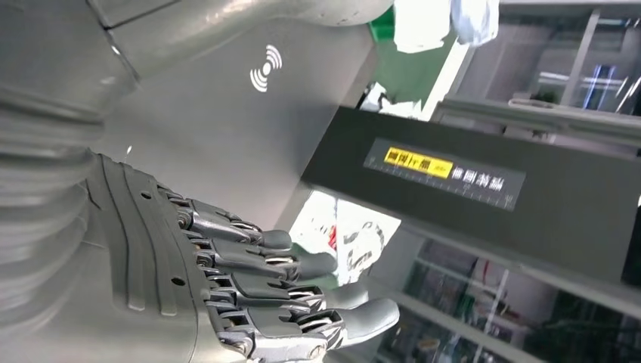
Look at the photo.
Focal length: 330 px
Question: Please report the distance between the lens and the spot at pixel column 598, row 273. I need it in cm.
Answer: roughly 34.0 cm

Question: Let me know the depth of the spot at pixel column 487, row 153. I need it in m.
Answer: roughly 0.440 m

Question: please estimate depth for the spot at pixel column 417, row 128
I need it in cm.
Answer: roughly 50.2 cm

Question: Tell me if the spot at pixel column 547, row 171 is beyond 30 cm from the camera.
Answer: yes

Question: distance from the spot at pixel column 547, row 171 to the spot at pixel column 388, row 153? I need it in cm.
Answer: roughly 20.7 cm

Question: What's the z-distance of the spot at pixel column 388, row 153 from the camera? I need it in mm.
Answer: roughly 505 mm

